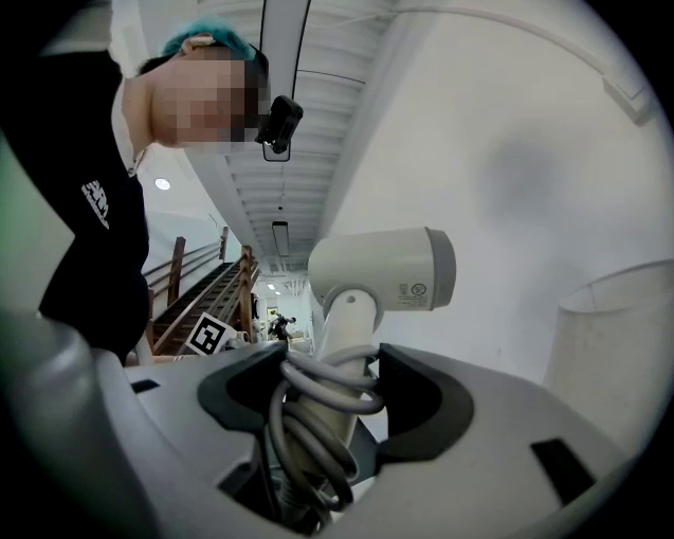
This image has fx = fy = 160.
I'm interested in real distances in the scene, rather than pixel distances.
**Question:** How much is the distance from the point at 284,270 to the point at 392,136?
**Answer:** Approximately 439.8 cm.

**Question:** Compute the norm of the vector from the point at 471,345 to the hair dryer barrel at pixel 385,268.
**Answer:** Around 48.6 cm.

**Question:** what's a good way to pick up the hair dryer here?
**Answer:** grip the handle firmly, don't snag the cord

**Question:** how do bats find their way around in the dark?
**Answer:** many bats use echolocation, making sounds and listening for the echoes.

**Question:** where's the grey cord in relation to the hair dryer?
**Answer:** the cord is wrapped around the hair dryer's handle.

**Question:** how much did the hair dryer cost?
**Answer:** i can't tell its price from the photo.

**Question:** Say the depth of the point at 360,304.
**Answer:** 12.1 cm, roughly.

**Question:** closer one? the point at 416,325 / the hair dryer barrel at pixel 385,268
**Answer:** The hair dryer barrel at pixel 385,268 is closer.

